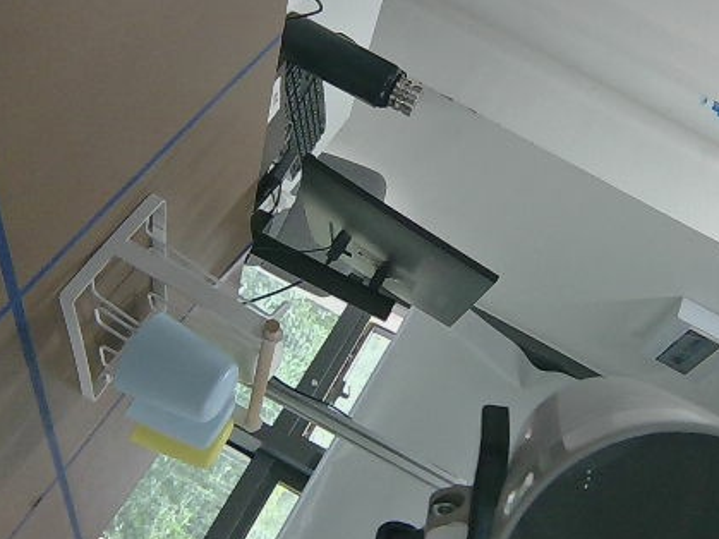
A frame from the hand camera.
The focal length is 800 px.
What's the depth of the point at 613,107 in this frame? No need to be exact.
~256 cm

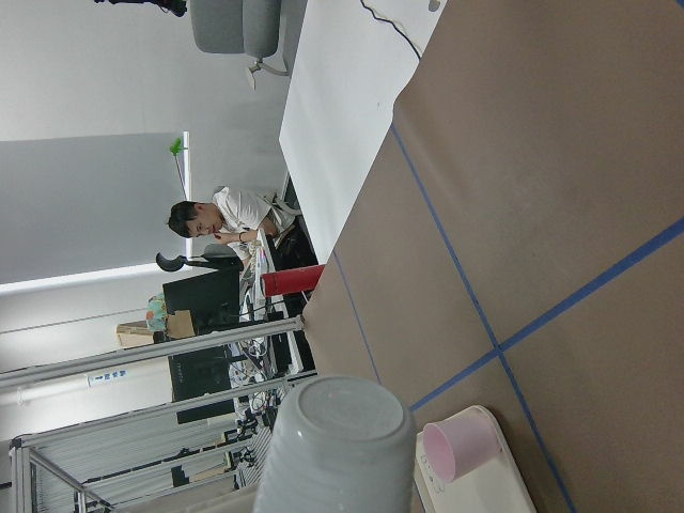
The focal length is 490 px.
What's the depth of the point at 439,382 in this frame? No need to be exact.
~79 cm

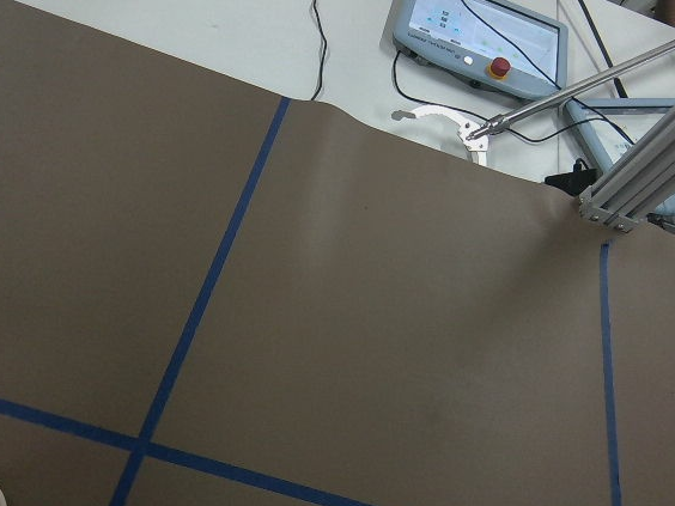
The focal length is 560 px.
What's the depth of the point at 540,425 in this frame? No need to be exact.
~50 cm

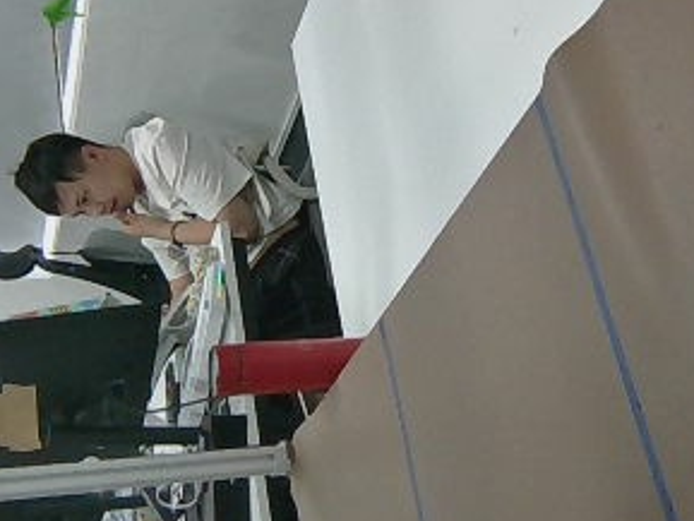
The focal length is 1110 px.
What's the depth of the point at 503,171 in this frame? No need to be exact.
~91 cm

